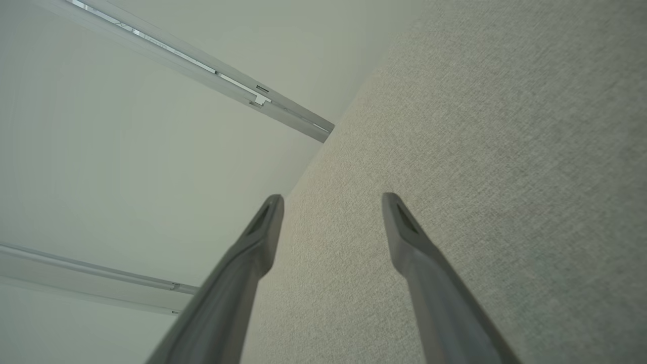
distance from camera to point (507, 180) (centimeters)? I'd say 15 centimeters.
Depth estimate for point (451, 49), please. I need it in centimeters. Approximately 23 centimeters.
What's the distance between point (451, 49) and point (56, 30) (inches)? 33 inches or so.
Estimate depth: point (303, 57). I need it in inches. About 26 inches from the camera.
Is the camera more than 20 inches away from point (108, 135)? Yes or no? yes
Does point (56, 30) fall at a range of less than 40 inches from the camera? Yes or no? yes
